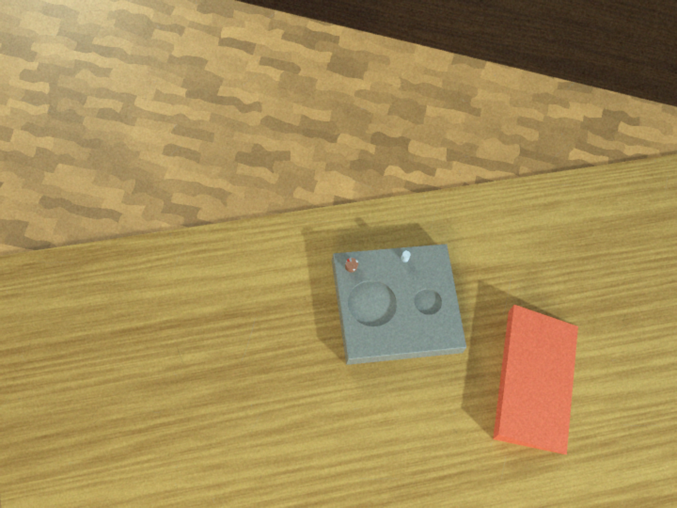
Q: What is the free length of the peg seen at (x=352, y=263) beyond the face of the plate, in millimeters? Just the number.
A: 6
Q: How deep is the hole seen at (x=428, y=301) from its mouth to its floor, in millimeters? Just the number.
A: 3
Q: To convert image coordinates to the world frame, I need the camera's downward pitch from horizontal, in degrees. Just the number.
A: 66
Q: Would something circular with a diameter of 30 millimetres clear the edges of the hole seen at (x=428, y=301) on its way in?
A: No.
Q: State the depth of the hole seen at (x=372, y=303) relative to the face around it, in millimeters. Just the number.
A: 3
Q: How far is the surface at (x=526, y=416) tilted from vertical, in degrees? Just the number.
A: 73
